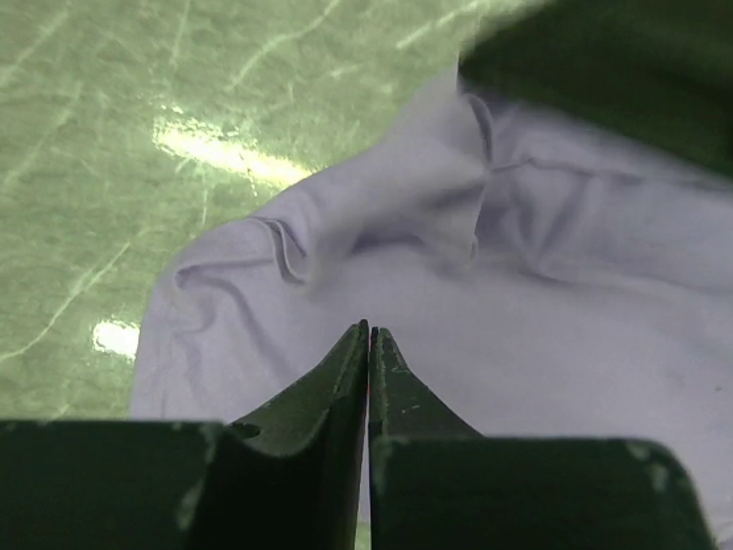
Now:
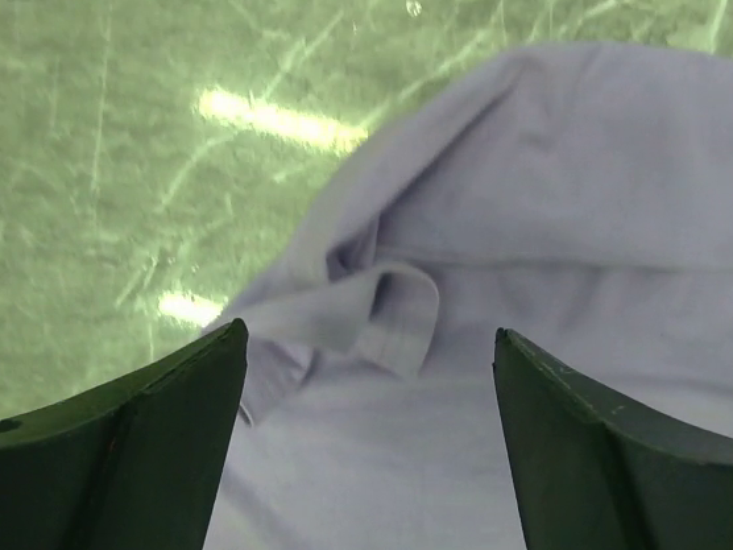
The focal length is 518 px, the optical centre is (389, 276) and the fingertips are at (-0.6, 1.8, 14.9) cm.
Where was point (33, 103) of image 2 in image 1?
out of view
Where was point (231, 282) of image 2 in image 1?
[284, 159]
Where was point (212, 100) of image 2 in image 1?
[286, 4]
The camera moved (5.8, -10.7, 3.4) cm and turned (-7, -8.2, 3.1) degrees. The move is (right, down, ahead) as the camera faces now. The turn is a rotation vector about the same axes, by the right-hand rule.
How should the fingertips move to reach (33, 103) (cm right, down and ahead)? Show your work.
Same point in image 1: out of view, so can't triangulate
Depth by eye ~ 24.8 cm
Right of the camera ~ -17.3 cm
Down from the camera ~ -8.4 cm
From the fingertips = (right, down, depth) - fingertips = (-17.3, -8.4, 24.8) - (-0.6, 1.8, 14.9) = (-16.7, -10.2, 9.9) cm
Between the fingers? no
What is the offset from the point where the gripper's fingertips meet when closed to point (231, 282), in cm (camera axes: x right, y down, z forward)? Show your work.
Same point in image 1: (284, 159)
Lens distortion: small
With the camera's turn undone = (284, 159) rotated by (7, 8.2, -3.1) degrees = (349, 97)
Disparity in y = 97 - 282 = -185 px
Pixels from centre = 97 - 276 = -179 px
Depth = (focal length * move down - pixels from centre * move ahead) / disparity = (518 * (-10.7) - (-179) * 3.4) / (-185) = (-5542.6 - (-608.6)) / (-185) = -4934 / (-185) = 26.7 cm
Right of the camera = (x - centre x) * depth / focal length = (231 - 389) * 26.7 / 518 = -8.1 cm
Down from the camera = (y - centre y) * depth / focal length = (282 - 276) * 26.7 / 518 = 0.3 cm
From the fingertips = (right, down, depth) - fingertips = (-8.1, 0.3, 26.7) - (-0.6, 1.8, 14.9) = (-7.5, -1.5, 11.8) cm
Between the fingers? no
